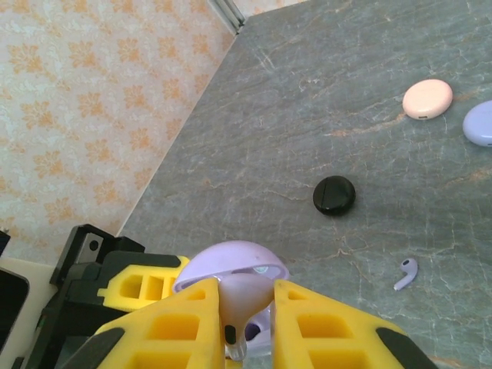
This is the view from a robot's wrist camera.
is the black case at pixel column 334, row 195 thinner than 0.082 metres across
yes
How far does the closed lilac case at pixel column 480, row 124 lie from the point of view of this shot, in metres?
0.287 metres
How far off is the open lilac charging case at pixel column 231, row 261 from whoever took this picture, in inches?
4.6 inches
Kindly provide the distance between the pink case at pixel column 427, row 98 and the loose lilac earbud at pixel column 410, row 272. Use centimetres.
19.3 centimetres
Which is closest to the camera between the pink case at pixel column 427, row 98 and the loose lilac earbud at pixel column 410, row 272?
the loose lilac earbud
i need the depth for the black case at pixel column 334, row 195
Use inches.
13.5 inches
